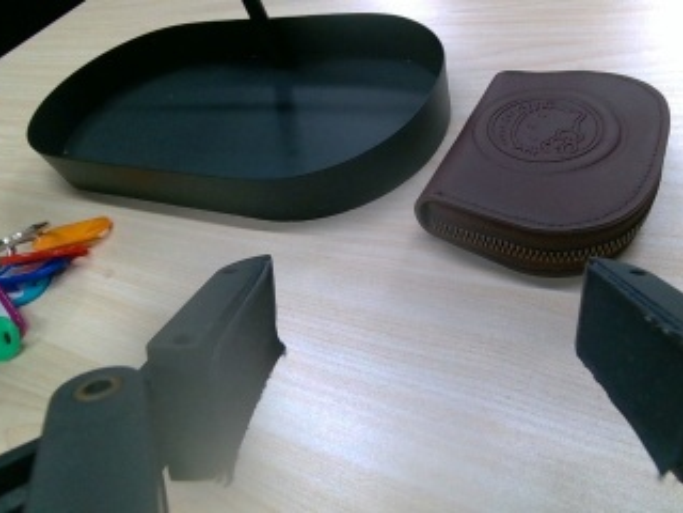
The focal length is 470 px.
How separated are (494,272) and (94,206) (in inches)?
9.70

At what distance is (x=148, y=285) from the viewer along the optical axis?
240mm

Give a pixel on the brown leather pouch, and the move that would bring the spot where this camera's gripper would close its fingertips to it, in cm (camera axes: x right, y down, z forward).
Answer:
(553, 161), offset (6.5, -4.4, 6.6)

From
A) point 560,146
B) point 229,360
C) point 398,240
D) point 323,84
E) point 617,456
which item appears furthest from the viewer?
point 323,84

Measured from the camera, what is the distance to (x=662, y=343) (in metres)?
0.066

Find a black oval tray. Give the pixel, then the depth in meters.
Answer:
(252, 182), 0.225 meters

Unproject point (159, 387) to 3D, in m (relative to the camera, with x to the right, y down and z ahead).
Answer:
(-0.026, 0.019, 0.069)

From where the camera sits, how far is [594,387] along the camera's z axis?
146 millimetres

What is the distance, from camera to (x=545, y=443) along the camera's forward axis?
0.140 meters

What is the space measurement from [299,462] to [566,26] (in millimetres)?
293

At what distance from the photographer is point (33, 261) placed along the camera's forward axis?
0.271 metres

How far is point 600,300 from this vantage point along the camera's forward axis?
3.31 inches

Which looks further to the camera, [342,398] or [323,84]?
[323,84]

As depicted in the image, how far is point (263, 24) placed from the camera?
32.1cm

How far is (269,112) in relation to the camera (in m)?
0.310

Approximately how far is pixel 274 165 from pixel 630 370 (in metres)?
0.226

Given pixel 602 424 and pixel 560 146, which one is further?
pixel 560 146

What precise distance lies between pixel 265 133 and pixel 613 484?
25.4 cm

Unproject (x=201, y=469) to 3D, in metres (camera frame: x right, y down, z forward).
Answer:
(-0.021, 0.033, 0.073)
